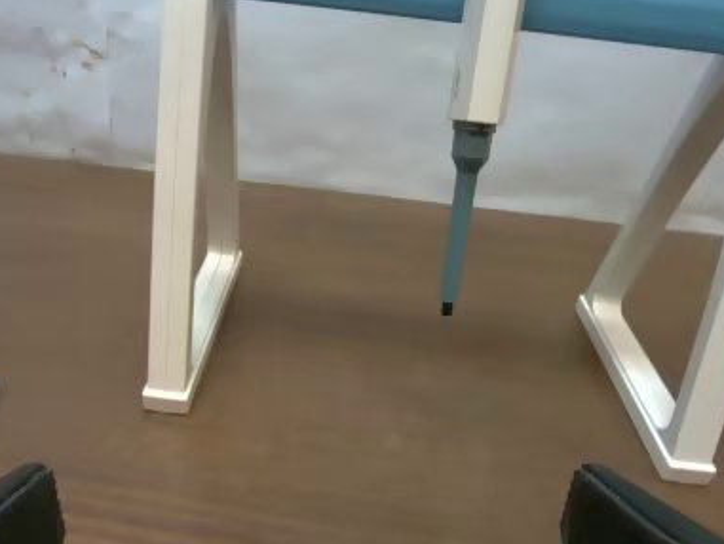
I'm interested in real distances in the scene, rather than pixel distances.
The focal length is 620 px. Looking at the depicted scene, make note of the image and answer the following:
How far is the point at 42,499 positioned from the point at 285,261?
0.400 meters

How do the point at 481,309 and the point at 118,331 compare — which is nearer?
the point at 118,331

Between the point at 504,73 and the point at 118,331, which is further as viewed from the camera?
the point at 118,331

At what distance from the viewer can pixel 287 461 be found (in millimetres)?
315

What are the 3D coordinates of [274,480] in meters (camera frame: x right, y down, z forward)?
(-0.044, 0.103, 0.304)

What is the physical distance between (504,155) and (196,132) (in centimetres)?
38.9

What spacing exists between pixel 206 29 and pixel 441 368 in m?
0.241

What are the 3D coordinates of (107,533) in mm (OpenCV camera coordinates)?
(-113, 116, 264)

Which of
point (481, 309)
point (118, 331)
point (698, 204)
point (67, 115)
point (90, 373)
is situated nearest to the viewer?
point (90, 373)

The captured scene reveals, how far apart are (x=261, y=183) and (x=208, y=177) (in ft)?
0.689

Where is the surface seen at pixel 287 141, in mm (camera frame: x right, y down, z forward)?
(-72, -125, 596)

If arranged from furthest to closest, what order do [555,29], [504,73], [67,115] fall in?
[67,115], [555,29], [504,73]

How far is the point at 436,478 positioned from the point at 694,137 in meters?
0.230

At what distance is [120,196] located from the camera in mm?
548

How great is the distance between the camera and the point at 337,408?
35.5cm

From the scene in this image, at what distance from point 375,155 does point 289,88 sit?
0.102 m

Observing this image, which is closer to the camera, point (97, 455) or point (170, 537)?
point (170, 537)

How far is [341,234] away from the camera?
1.760 ft

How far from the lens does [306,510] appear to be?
29.1 cm

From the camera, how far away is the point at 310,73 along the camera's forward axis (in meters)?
0.568

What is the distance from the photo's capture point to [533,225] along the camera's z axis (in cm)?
60.7

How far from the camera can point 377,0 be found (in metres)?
0.284

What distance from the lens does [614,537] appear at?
8.6cm
